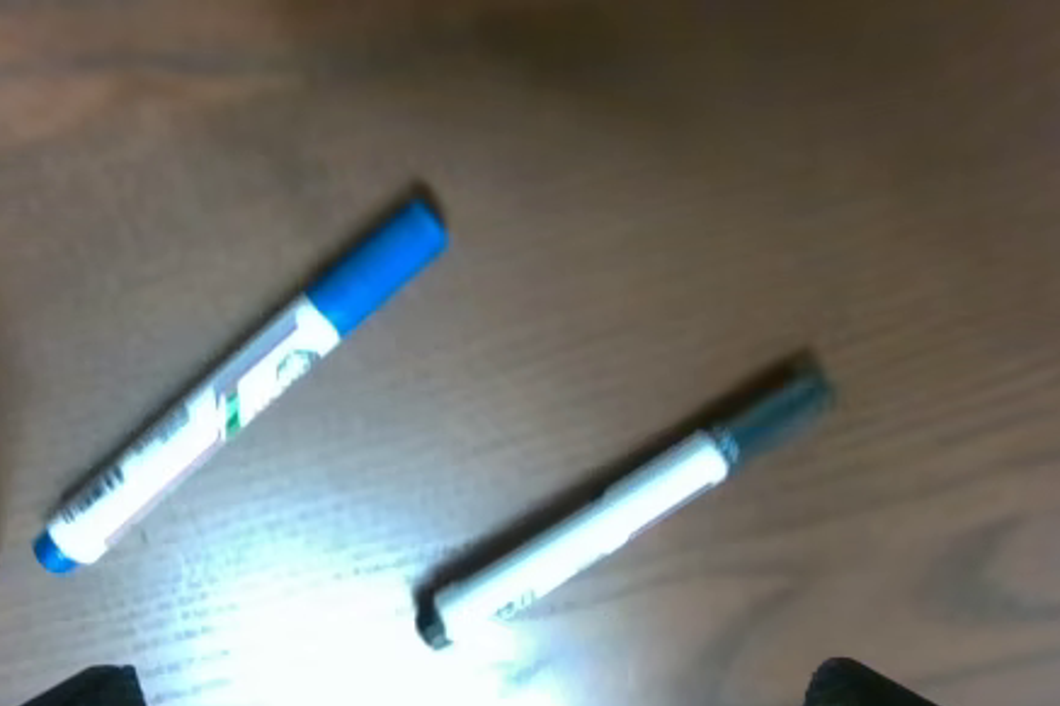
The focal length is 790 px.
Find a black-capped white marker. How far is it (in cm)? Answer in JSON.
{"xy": [692, 469], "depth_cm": 22.4}
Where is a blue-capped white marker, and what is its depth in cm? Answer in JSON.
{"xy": [362, 280], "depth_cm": 20.3}
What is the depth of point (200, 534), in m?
0.23
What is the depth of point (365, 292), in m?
0.20
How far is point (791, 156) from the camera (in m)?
0.22
